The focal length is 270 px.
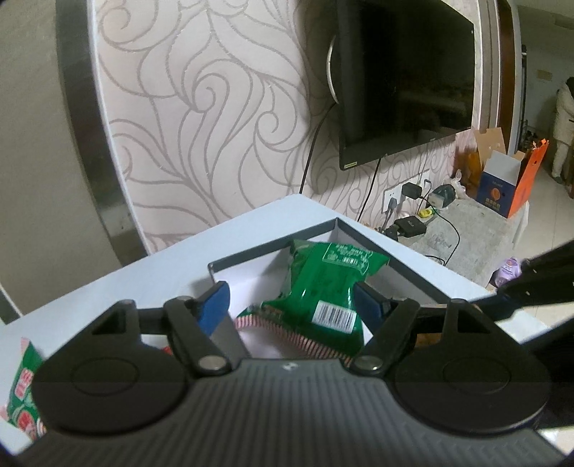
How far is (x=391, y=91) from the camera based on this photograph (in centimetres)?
58.5

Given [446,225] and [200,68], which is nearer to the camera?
[200,68]

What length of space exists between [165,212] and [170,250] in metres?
0.140

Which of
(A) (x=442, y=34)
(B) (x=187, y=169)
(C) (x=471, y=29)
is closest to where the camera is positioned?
(B) (x=187, y=169)

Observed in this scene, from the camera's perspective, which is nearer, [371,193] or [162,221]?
[162,221]

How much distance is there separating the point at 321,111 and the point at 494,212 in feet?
3.311

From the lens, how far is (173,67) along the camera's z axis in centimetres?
37.4

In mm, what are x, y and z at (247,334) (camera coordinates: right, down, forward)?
(-40, 106, 232)

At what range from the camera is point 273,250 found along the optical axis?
30.4 centimetres

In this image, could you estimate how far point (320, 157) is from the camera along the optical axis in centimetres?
64.8

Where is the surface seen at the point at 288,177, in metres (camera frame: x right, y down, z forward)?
(-0.005, -0.104, 0.618)

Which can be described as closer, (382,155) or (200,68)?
(200,68)

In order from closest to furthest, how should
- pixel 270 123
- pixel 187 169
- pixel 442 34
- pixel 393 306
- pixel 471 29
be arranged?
pixel 393 306 → pixel 187 169 → pixel 270 123 → pixel 442 34 → pixel 471 29

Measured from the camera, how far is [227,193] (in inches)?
21.35

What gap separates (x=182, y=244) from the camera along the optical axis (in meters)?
0.378

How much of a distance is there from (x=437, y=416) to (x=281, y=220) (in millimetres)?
387

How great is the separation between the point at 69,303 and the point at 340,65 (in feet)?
2.085

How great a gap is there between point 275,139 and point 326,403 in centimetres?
55.7

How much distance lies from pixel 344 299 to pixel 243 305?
0.117m

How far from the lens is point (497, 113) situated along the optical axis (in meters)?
1.302

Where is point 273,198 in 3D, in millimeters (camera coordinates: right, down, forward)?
(-40, -53, 616)

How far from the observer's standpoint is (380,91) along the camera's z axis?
56.2 cm

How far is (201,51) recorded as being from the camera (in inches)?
15.26
